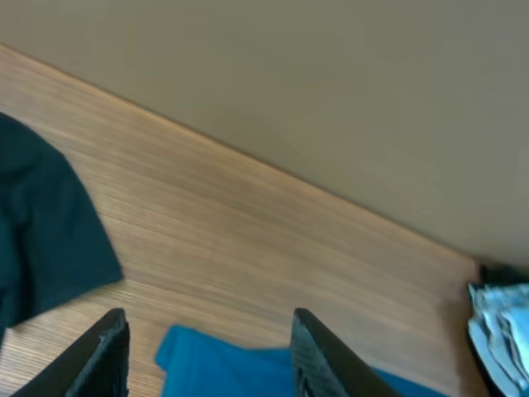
Input: Estimate how much forward motion is left before the fingertips come level with the deep-blue garment seen at (219, 373).
Options: 0.592 m | 0.228 m | 0.141 m | 0.367 m
Output: 0.228 m
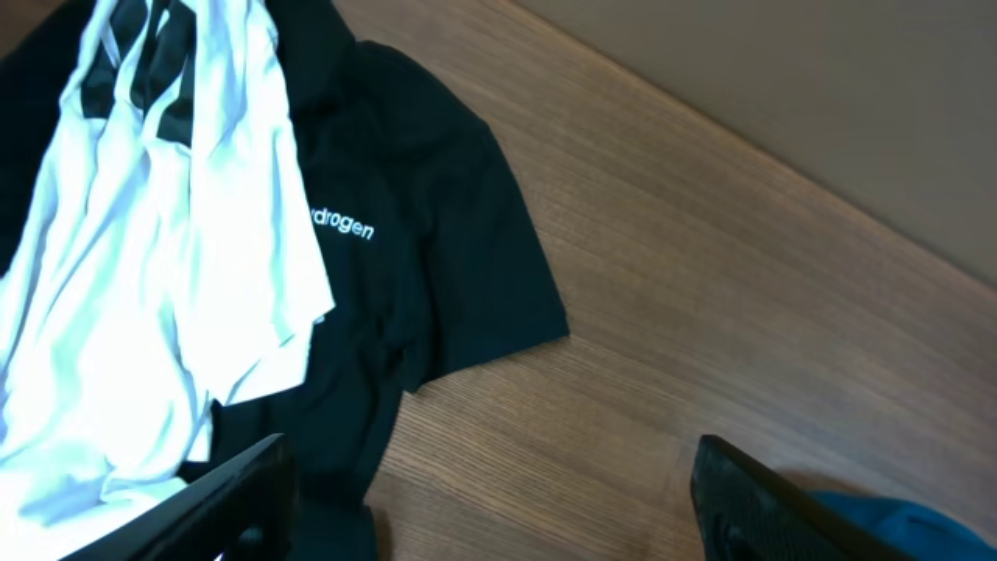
Input: Estimate how much forward motion is left before the fingertips come level with the black garment seen at (444, 290).
Options: 0.121 m | 0.250 m
Output: 0.250 m
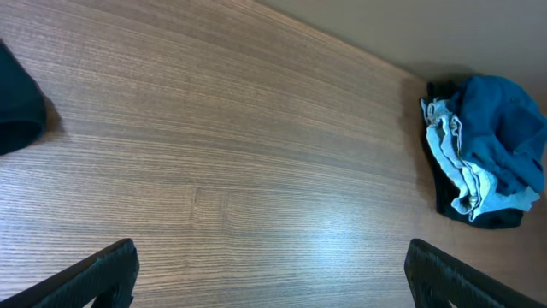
Input: Estimate how much forward motion is left before the fingertips come level with the black garment seen at (21, 98).
Options: 0.360 m | 0.156 m | 0.237 m | 0.548 m
Output: 0.156 m
